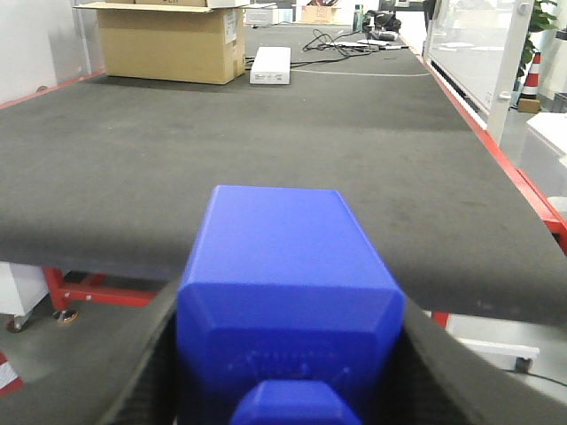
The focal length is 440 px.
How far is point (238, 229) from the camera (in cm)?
11.7
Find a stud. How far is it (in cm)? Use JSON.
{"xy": [297, 403], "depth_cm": 7.6}
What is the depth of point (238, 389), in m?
0.09
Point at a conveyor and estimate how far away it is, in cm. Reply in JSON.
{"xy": [267, 159], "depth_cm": 90.1}
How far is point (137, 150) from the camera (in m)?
0.93
